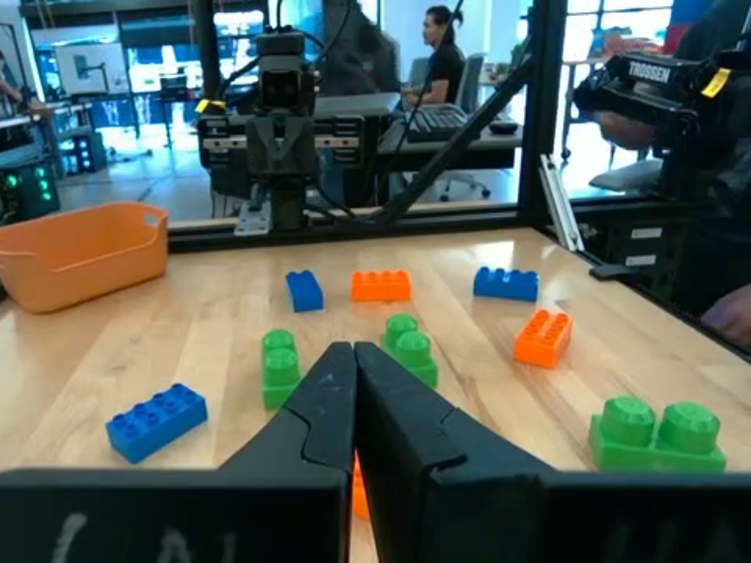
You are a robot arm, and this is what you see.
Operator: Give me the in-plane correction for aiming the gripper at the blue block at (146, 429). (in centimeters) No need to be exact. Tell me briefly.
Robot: 12 cm left and 15 cm down.
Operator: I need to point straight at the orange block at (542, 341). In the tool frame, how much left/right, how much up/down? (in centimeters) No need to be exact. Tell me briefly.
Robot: Move the gripper 18 cm right and 13 cm down.
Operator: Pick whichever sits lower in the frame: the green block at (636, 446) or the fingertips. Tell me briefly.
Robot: The green block at (636, 446) is lower in the frame.
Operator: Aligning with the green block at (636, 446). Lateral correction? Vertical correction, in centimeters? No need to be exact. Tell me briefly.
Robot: Shift 19 cm right and 14 cm down.
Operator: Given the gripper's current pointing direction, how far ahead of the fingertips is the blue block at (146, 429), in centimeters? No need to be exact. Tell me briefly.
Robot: 19 cm more.
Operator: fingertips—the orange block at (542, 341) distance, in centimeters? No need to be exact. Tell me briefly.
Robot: The fingertips are 35 cm from the orange block at (542, 341).
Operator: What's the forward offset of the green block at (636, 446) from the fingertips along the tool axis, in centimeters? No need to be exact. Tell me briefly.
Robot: 15 cm forward.
